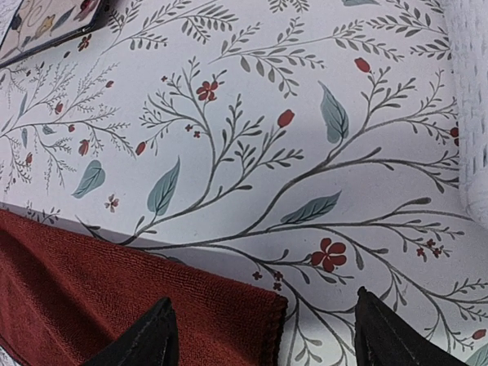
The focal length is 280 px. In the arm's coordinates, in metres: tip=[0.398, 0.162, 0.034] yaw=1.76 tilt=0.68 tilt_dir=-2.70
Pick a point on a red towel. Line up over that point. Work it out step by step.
Red towel: at (75, 290)
Spot straight below the gripper: (275, 297)
Error right in the picture ≈ -0.127 m
Error up in the picture ≈ -0.012 m (as if seen from straight overhead; perspective puts the point's pixel above the landing spot)
Picture right, in the arm's axes = (cos(yaw), sin(yaw)) = (cos(1.76), sin(1.76)) = (-0.188, 0.982)
Picture up, in the arm's axes = (-sin(yaw), cos(yaw)) = (-0.982, -0.188)
Move = error right · picture right + error up · picture up = -0.127 · (-0.188, 0.982) + (-0.012) · (-0.982, -0.188) = (0.036, -0.122) m
Target = tip + move = (0.398, 0.162) + (0.036, -0.122) = (0.434, 0.040) m
Distance to move = √(0.036² + (-0.122)²) = 0.127 m
Lined up already (within 0.02 m)? 0.127 ≥ 0.02, so no
